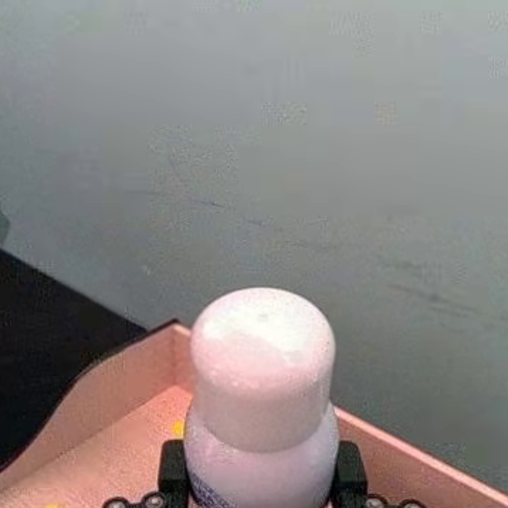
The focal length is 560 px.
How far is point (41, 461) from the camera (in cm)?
35.7
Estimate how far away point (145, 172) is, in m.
0.562
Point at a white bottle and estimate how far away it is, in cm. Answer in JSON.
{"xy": [261, 433], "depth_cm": 12.5}
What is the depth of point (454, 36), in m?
0.328
